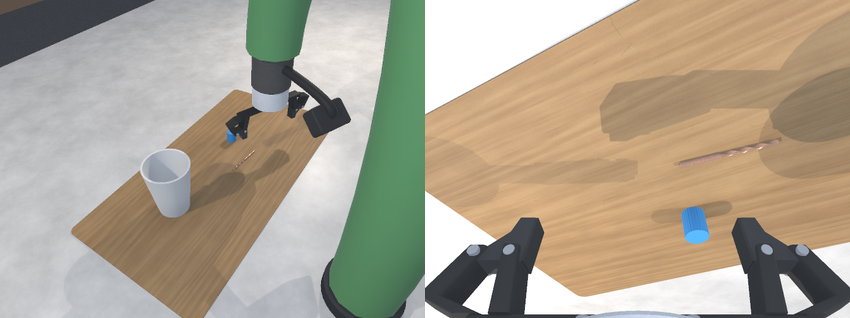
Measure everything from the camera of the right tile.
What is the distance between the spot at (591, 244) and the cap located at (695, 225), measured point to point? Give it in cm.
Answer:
9.7 centimetres.
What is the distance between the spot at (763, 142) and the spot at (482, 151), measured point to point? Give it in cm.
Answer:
17.2 centimetres.
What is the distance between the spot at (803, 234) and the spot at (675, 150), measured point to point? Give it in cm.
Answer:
14.7 centimetres.
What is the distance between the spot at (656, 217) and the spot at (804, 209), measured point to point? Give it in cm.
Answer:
11.2 centimetres.
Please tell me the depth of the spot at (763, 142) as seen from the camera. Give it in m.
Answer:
0.156 metres.
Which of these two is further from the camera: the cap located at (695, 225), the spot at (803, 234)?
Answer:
The spot at (803, 234).
